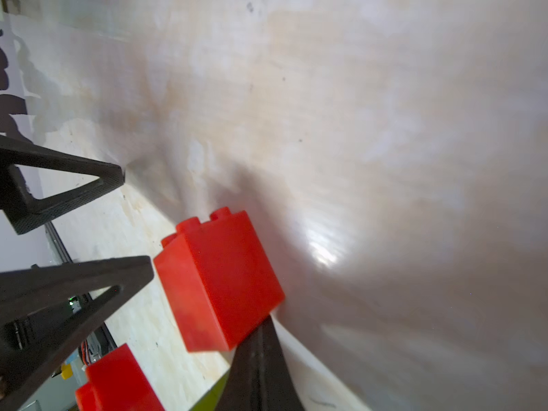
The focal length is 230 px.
| the surface at column 106, row 129 depth value | 18.1 centimeters |
| the surface at column 415, row 214 camera depth | 6.4 centimeters |
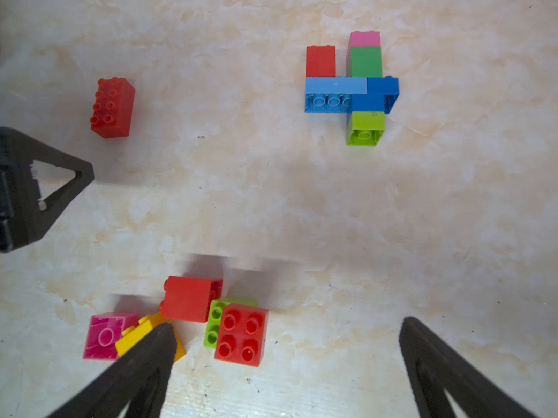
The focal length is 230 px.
| the surface at column 473, row 198 depth value | 22.9 centimeters |
| the surface at column 257, row 177 camera depth | 25.8 centimeters |
